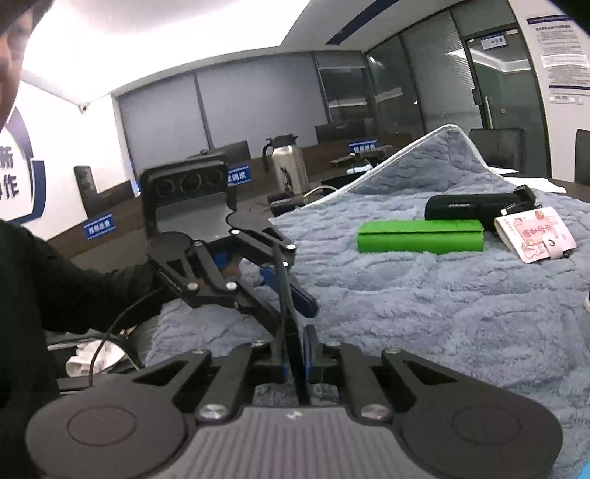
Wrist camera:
distance the spot at pixel (361,263) and the spot at pixel (317,151)
In feet, please. Round it. Leave out the unit.
=> 7
What depth would a depth sensor at the camera report for the spot at pixel (262,74)? In feet, please. Round it. Leave out the unit.
=> 10
how far between the spot at pixel (477,104) and the spot at pixel (199,132)
In feet, please. Round it. Leave out the unit.
=> 12
Depth reading at the spot at pixel (317,151)? In feet, please. Round it. Leave out the unit.
=> 7
How far does the camera sit from the spot at pixel (199,132)? In feet, please. Round it. Leave out the unit.
=> 10
Can you tell if the spot at pixel (309,152) is more than 2.9 feet away from the camera? (Y/N)
=> Y
Is the camera closer to the spot at pixel (212,48) than to the spot at pixel (361,263)? (Y/N)
=> N
